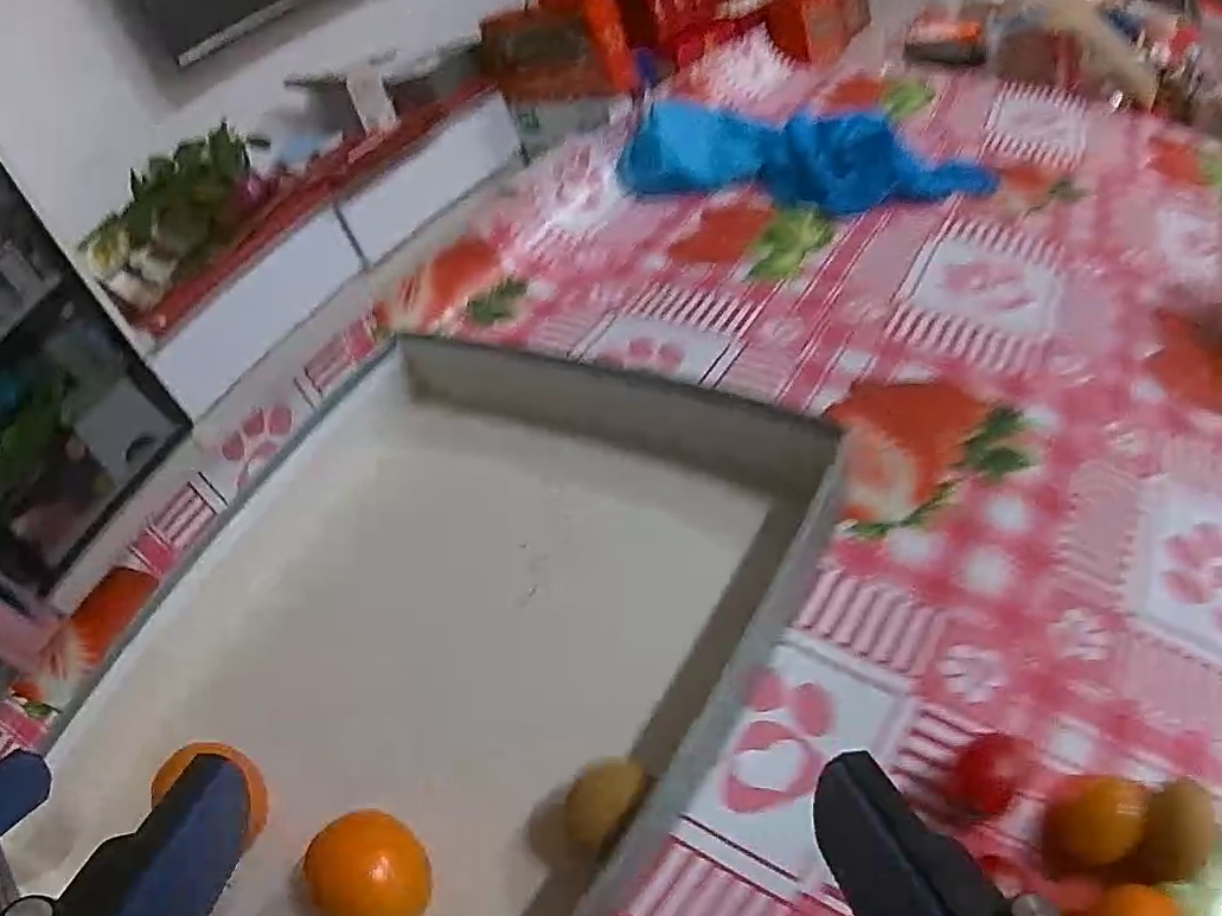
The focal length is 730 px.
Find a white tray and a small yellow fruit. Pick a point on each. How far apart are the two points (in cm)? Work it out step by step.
White tray: at (504, 571), depth ~ 26.0 cm
Small yellow fruit: at (609, 786), depth ~ 17.9 cm
Difference across the image ~ 6.1 cm
Depth difference = 26.0 - 17.9 = 8.1 cm
Total distance = sqrt(difference across the image**2 + depth difference**2) = sqrt(6.1**2 + 8.1**2) = 10.1 cm
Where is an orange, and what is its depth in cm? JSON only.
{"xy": [366, 866], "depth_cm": 17.5}
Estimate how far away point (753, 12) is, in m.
1.697
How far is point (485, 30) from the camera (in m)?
1.551
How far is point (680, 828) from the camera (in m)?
0.189
